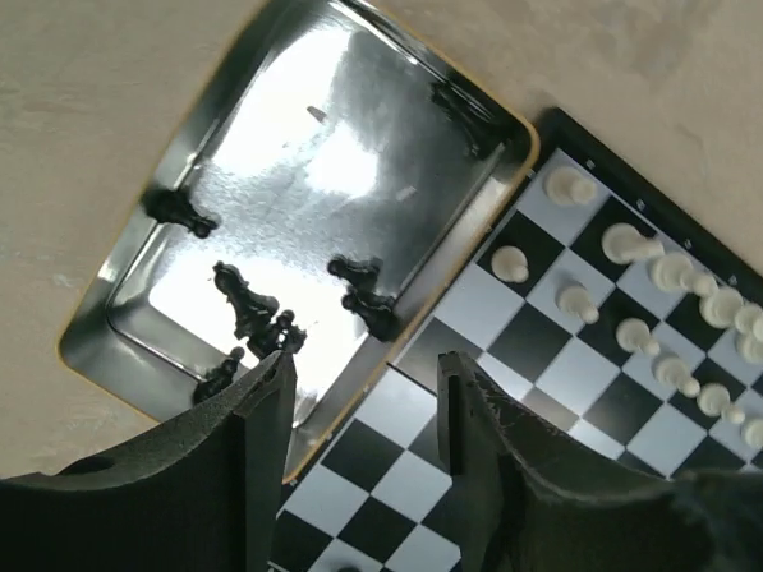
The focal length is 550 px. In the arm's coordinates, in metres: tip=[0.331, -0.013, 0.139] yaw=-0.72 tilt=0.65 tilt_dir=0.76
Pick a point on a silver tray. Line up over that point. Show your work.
Silver tray: at (320, 153)
Spot straight below the gripper: (366, 278)
Offset right in the picture ≈ -0.022 m
Offset up in the picture ≈ 0.058 m
Picture right, in the arm's axes = (cos(yaw), sin(yaw)) = (cos(-0.72), sin(-0.72)) = (0.752, -0.659)
Picture up, in the arm's axes = (-sin(yaw), cos(yaw)) = (0.659, 0.752)
Move = offset right · picture right + offset up · picture up = -0.022 · (0.752, -0.659) + 0.058 · (0.659, 0.752) = (0.022, 0.058) m
Goal = tip + move = (0.331, -0.013) + (0.022, 0.058) = (0.353, 0.045) m
Length of the move = √(0.022² + 0.058²) = 0.062 m
Lined up before moving (within 0.02 m)? 0.062 ≥ 0.02, so no
